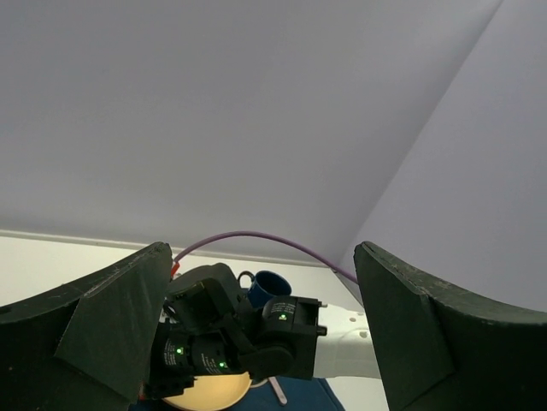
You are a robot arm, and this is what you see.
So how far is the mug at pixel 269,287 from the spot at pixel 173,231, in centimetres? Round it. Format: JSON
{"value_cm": 27}
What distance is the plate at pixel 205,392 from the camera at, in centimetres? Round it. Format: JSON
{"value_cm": 52}
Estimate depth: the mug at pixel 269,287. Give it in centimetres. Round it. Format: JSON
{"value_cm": 77}
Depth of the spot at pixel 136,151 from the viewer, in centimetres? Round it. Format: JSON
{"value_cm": 68}
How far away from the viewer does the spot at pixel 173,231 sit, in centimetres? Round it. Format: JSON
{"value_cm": 83}
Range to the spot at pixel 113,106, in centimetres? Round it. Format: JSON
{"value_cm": 62}
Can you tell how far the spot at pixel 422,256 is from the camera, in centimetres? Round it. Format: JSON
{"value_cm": 94}
